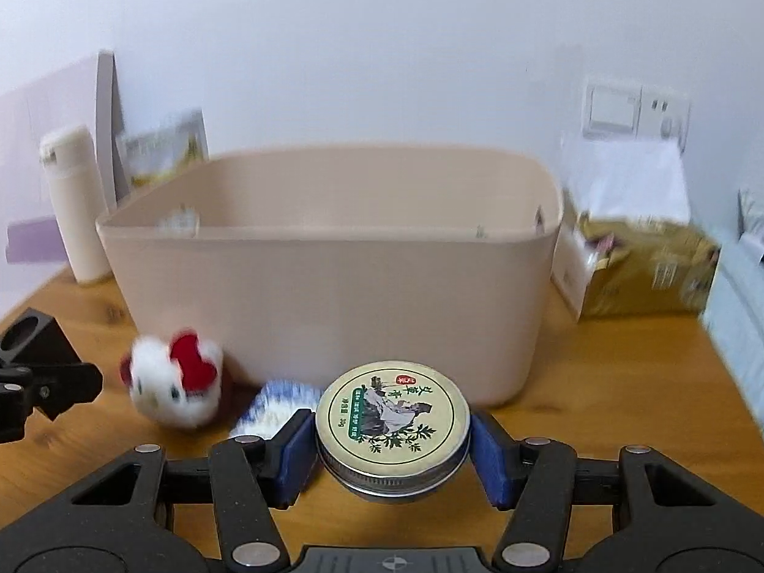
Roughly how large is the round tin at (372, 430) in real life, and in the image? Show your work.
True size ≈ 4.4 cm
Edges: (316, 430), (468, 430)
Size in pixels = 468 - 316 = 152 px
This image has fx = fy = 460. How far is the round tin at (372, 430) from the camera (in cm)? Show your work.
Distance = focal length · true size / size in pixels = 460 · 4.4 / 152 = 13.3 cm
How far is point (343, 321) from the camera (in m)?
0.23
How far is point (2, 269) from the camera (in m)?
0.76
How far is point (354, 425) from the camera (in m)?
0.13
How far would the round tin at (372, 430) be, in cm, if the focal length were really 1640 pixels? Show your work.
Distance = focal length · true size / size in pixels = 1640 · 4.4 / 152 = 47.5 cm
